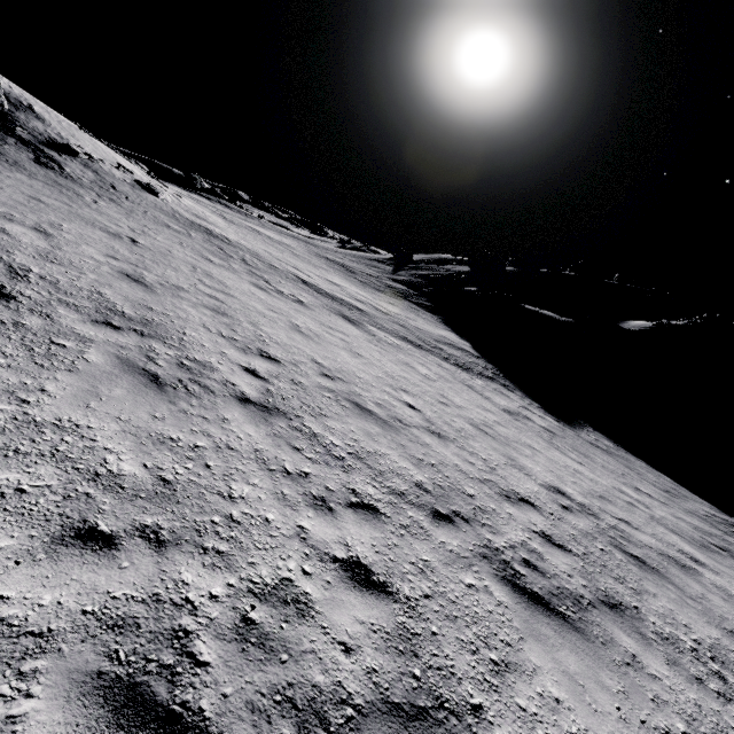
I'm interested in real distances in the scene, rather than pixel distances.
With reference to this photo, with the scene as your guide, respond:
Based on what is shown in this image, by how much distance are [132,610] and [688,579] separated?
9.74 m

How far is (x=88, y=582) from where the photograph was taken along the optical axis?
2.47 m

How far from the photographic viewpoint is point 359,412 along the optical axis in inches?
288

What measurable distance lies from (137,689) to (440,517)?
3.96 meters

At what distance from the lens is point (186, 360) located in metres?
5.91

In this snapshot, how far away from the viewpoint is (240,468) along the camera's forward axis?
4203mm

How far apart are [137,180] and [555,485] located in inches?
980

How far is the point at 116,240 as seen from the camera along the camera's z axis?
33.8ft

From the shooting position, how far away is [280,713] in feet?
7.57

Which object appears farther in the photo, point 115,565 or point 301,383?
point 301,383

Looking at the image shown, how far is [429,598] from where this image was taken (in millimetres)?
3773

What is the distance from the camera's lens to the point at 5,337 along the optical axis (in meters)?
4.33

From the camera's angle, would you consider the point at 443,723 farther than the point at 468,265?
No

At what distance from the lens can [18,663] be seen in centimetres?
197

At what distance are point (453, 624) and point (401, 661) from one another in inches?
32.8

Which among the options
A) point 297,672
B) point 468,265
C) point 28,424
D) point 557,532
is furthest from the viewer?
point 468,265

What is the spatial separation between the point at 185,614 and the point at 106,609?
49 cm

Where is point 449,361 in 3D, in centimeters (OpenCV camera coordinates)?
(418, -26, 1870)

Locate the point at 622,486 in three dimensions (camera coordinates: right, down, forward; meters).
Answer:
(8.13, 3.82, 11.69)

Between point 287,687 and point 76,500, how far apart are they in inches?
84.5

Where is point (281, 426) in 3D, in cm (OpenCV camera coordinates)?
(-127, 88, 547)

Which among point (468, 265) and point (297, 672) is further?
point (468, 265)

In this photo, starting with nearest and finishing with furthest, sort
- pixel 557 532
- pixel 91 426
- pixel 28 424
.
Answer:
pixel 28 424
pixel 91 426
pixel 557 532
